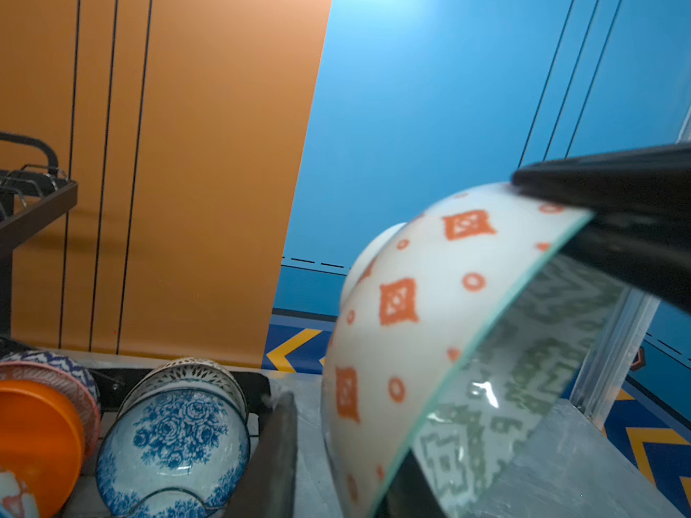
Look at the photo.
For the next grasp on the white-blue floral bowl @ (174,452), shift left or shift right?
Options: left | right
left
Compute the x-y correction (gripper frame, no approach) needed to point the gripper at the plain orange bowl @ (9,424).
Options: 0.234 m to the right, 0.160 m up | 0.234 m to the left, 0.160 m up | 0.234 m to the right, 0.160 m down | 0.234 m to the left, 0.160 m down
0.234 m to the left, 0.160 m down
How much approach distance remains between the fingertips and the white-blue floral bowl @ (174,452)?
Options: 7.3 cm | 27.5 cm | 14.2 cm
14.2 cm
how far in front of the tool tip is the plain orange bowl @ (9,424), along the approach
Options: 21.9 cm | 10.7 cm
10.7 cm
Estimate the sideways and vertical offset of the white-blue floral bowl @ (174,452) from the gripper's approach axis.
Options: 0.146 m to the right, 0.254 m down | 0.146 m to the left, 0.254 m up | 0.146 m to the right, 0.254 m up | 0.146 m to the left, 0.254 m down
0.146 m to the left, 0.254 m down
